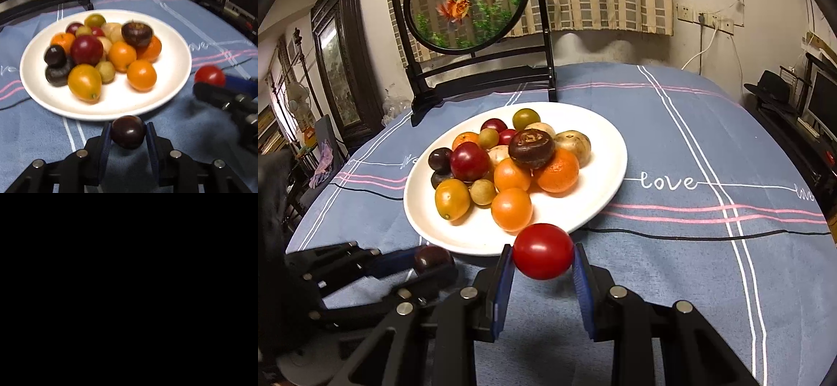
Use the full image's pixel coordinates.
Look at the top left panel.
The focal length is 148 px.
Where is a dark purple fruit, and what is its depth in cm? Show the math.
Location: (128, 131)
Edges: (110, 129), (144, 135)
Apparent size = sqrt((144 - 110)^2 + (135 - 129)^2) = 35 px
Physical size ≈ 2.6 cm
Depth = focal length * physical size / apparent size = 148 * 2.6 / 35 = 11.0 cm
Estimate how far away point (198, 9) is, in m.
0.423
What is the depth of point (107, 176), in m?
0.120
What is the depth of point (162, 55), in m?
0.232
